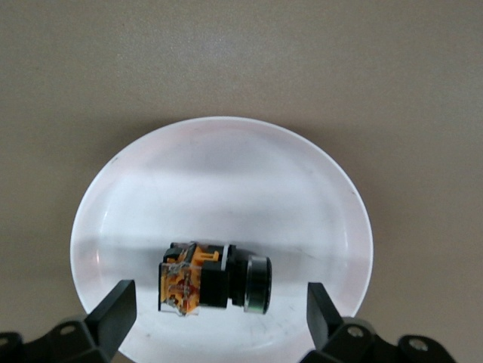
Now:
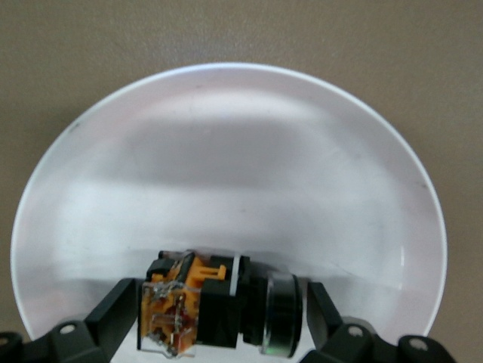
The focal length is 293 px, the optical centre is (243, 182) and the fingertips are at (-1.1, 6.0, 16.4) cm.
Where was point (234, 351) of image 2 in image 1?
[225, 310]
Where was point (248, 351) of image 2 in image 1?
[235, 310]
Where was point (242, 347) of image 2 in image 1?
[231, 307]
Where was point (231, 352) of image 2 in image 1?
[223, 311]
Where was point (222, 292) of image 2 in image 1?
[216, 268]
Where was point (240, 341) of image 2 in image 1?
[229, 303]
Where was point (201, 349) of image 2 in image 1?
[202, 309]
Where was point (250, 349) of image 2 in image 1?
[237, 309]
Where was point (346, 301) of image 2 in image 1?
[308, 275]
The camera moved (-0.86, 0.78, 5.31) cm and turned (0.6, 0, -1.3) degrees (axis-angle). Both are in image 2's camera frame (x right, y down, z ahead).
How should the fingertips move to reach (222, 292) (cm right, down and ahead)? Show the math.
In image 1: (216, 268)
Lens distortion: small
Without the rotation = (216, 268) rotated by (-0.6, 0, 1.3) degrees = (214, 271)
Parallax in y = 271 - 292 = -21 px
Pixels from centre = 271 - 182 = 89 px
Depth = (focal length · move down - pixels from centre · move ahead) / parallax = (293 · 0.78 - 89 · 5.31) / (-21) = (228.54 - 472.59) / (-21) = -244.05 / (-21) = 11.6 cm
Right of the camera = (x - centre x) · depth / focal length = (222 - 243) · 11.6 / 293 = -0.8 cm
Down from the camera = (y - centre y) · depth / focal length = (292 - 182) · 11.6 / 293 = 4.4 cm
Offset = (right, down, depth) - fingertips = (-0.8, 4.4, 11.6) - (-1.1, 6.0, 16.4) = (0.3, -1.6, -4.8) cm
Between the fingers? no
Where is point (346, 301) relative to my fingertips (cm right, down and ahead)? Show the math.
In image 1: (308, 275)
Lens distortion: small
Without the rotation = (308, 275) rotated by (-0.6, 0, 1.3) degrees = (306, 280)
Parallax in x = 306 - 346 = -40 px
Pixels from centre = 306 - 243 = 63 px
Depth = (focal length · move right - pixels from centre · move ahead) / parallax = (293 · (-0.86) - 63 · 5.31) / (-40) = (-251.98 - 334.53) / (-40) = -586.51 / (-40) = 14.7 cm
Right of the camera = (x - centre x) · depth / focal length = (346 - 243) · 14.7 / 293 = 5.2 cm
Down from the camera = (y - centre y) · depth / focal length = (301 - 182) · 14.7 / 293 = 6.0 cm
Offset = (right, down, depth) - fingertips = (5.2, 6.0, 14.7) - (-1.1, 6.0, 16.4) = (6.3, 0.0, -1.7) cm
Between the fingers? no
